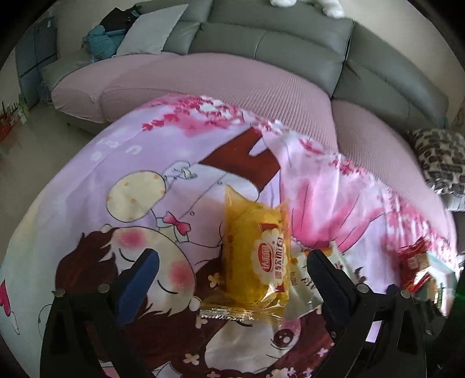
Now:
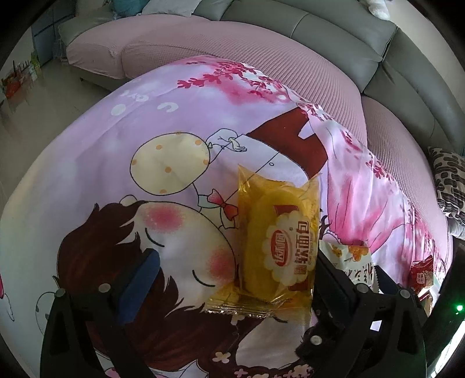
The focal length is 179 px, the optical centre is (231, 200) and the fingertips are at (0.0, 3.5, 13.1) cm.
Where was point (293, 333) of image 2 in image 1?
[260, 336]
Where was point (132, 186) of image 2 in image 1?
[108, 217]
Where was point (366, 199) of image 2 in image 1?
[331, 198]
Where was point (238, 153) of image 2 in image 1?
[189, 179]
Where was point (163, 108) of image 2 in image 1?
[130, 151]
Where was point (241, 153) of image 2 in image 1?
[192, 179]
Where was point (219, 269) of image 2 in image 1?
[179, 278]
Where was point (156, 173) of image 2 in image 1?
[125, 205]
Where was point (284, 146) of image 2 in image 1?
[233, 165]
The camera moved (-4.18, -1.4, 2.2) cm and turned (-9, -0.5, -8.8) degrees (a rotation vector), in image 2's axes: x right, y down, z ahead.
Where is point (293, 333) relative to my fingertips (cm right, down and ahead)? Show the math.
Match in image 1: (260, 336)
Lens distortion: too large to triangulate
Depth by eye ≈ 11.3 cm
Right of the camera ≈ 5.2 cm
Down from the camera ≈ 11.2 cm
Offset = (right, down, depth) - fingertips = (5.2, 11.2, 11.3) - (0.0, 3.5, 13.1) = (5.2, 7.7, -1.8) cm
Is that point where the fingertips would close? no
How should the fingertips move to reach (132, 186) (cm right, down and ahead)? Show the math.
Match in image 1: (108, 217)
Lens distortion: too large to triangulate
Depth by eye ≈ 12.2 cm
Right of the camera ≈ -7.6 cm
Down from the camera ≈ -1.1 cm
Offset = (right, down, depth) - fingertips = (-7.6, -1.1, 12.2) - (0.0, 3.5, 13.1) = (-7.6, -4.6, -0.9) cm
Is that point where the fingertips would close? no
